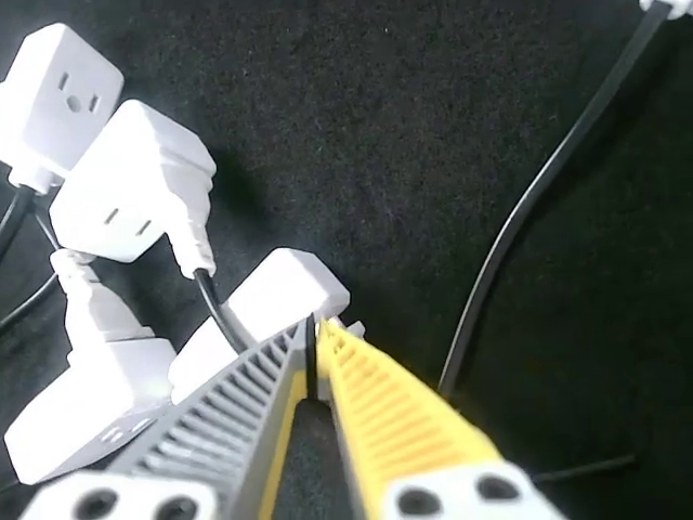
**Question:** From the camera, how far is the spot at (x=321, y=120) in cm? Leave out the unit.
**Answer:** 16.3

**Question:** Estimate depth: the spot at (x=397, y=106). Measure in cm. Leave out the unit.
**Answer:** 15.7

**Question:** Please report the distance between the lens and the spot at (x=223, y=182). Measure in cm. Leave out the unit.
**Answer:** 16.8

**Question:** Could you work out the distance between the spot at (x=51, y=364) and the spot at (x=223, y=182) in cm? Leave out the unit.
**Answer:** 8.8

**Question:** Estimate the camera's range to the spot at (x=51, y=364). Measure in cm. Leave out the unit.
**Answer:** 17.3

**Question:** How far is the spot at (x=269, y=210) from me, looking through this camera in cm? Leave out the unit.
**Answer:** 16.2

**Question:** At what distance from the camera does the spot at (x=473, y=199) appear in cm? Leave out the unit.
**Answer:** 14.6

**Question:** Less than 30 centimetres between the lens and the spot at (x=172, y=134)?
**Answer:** yes

